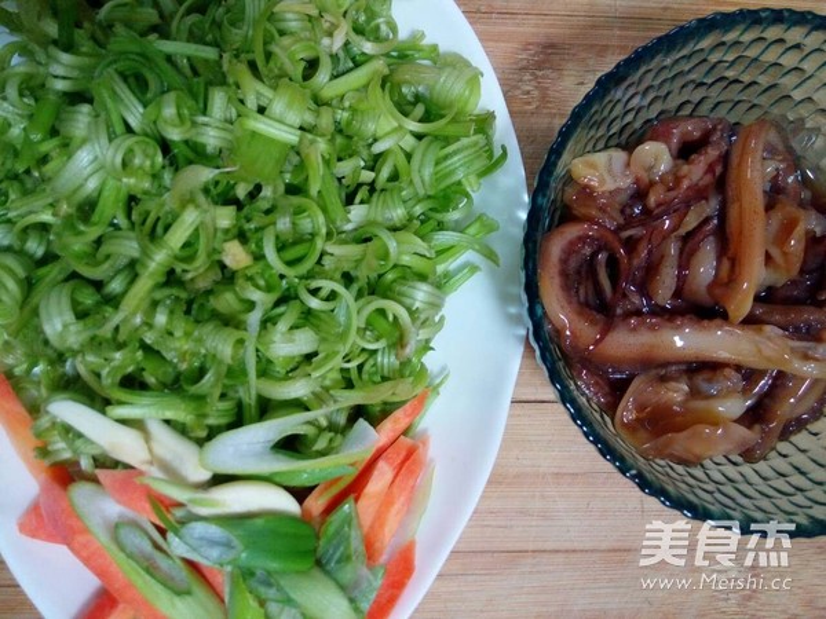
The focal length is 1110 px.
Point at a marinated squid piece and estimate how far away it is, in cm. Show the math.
Position in the image: (759, 219)
Opposite edges: (739, 321), (770, 121)
Size in the image = √((770 − 739)² + (321 − 121)²) = 202 px
Physical size ≈ 5.0 cm
Distance from the camera = focal length × physical size ÷ size in the image = 1110 × 5.0 ÷ 202 = 27.5 cm
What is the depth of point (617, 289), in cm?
28.2
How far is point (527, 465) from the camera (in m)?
0.332
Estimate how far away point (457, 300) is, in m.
0.306
